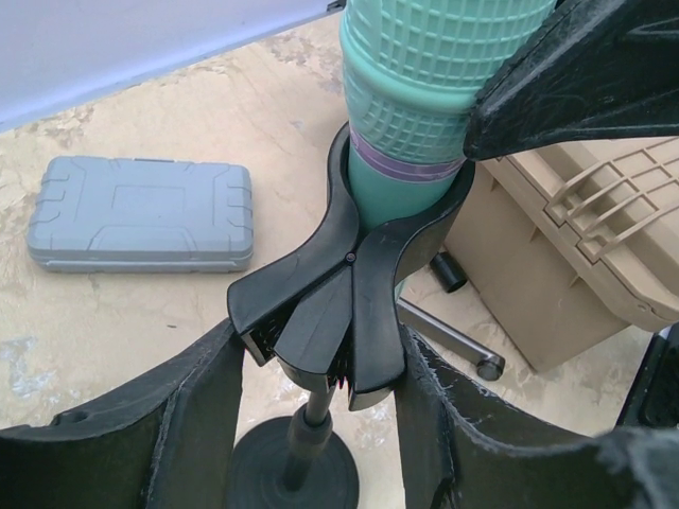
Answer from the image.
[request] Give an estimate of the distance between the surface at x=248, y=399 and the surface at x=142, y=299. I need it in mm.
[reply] 140 mm
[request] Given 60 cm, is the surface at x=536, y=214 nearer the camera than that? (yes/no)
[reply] yes
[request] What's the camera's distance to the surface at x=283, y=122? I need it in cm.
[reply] 62.5 cm
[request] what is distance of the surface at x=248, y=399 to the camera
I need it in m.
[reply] 0.402 m
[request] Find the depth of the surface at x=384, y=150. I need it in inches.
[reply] 4.5 in
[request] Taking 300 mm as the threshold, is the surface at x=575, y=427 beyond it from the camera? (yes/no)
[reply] yes
